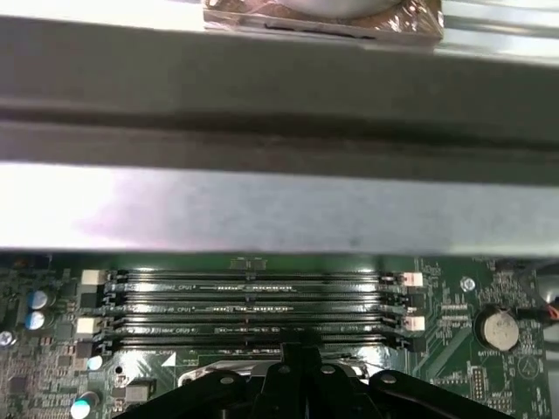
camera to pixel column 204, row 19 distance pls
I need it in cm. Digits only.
21.9
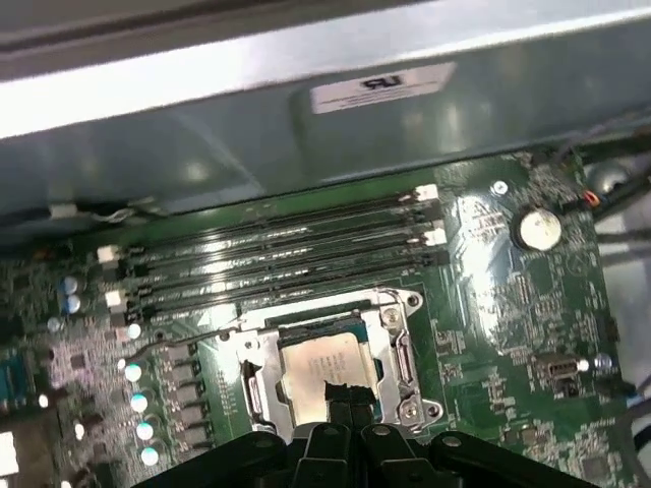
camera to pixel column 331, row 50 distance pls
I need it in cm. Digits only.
7.5
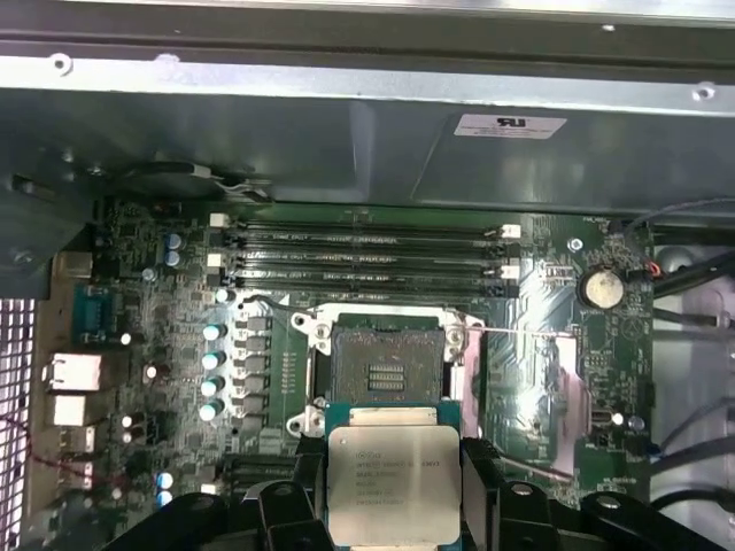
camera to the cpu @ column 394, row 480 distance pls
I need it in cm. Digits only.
14.7
